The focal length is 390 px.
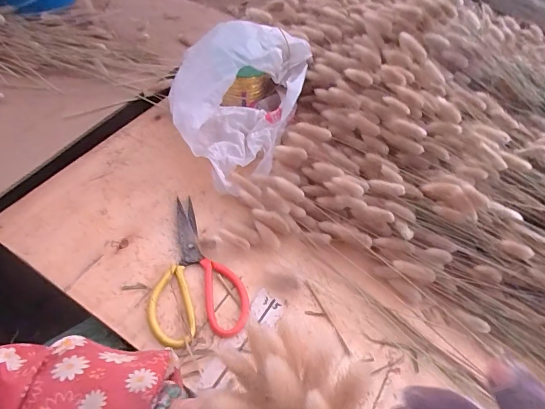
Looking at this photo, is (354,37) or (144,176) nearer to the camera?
(144,176)

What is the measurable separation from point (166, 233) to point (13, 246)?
18.2cm

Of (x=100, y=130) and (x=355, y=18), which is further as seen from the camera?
(x=355, y=18)

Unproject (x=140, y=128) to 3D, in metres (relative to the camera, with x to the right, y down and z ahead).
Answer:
(-0.215, -0.123, 0.627)

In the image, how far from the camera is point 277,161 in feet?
1.879

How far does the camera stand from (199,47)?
1.853 ft

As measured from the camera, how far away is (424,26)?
0.676 meters

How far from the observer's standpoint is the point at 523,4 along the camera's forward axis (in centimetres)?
102.4

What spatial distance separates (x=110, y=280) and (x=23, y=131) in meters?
0.273

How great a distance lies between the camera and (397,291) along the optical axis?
49.2 centimetres

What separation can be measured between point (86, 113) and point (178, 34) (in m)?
0.279

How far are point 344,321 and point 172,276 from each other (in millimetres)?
212

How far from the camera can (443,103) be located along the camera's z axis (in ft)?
1.788

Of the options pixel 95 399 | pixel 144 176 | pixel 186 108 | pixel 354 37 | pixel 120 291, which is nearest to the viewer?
pixel 95 399

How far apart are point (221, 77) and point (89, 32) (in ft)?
1.136

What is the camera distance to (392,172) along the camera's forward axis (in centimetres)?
52.4

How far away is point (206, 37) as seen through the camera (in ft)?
1.888

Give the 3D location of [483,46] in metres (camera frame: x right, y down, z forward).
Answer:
(0.335, -0.251, 0.635)

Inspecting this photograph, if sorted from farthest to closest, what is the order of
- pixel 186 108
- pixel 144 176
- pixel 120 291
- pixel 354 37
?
pixel 354 37
pixel 144 176
pixel 186 108
pixel 120 291

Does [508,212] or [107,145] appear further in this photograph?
[107,145]

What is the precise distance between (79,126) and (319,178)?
14.18 inches

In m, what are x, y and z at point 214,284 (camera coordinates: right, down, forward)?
(-0.070, 0.096, 0.468)

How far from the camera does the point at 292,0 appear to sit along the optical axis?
795 mm
